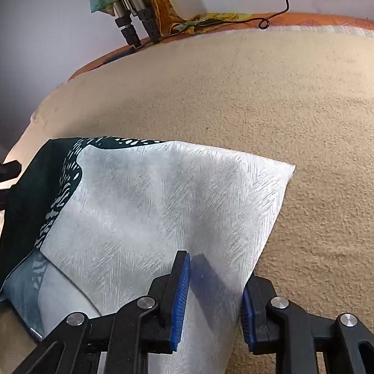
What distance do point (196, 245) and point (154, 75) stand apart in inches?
8.94

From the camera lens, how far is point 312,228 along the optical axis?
105 millimetres

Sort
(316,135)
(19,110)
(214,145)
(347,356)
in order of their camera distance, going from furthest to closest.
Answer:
(19,110), (214,145), (316,135), (347,356)

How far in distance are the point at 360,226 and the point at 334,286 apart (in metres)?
0.035

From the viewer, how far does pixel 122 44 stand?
1.415 ft

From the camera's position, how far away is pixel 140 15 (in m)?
0.308

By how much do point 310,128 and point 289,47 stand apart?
0.436 ft

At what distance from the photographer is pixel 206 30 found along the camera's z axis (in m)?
0.299

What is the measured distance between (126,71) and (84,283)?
0.290 metres

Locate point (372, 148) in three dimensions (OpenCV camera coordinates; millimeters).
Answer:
(117, -27, 112)

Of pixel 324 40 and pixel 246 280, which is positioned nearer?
pixel 246 280

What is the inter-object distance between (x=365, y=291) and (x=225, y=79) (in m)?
0.201

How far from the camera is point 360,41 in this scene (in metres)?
0.174

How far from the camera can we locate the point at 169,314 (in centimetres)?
6.9

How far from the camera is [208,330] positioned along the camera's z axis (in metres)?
0.093

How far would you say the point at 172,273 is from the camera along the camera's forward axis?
91 mm

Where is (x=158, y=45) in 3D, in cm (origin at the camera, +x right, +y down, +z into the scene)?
(-5.3, -23.5, 33.0)

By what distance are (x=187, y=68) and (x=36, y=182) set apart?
0.685 feet

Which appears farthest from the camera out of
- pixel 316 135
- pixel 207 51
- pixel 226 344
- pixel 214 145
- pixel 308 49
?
pixel 207 51

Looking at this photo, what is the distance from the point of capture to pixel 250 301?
0.074 meters

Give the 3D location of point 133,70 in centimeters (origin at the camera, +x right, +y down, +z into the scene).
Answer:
(-7.8, -16.5, 29.5)

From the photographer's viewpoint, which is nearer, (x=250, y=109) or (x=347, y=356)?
(x=347, y=356)

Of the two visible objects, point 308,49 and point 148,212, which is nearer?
point 148,212
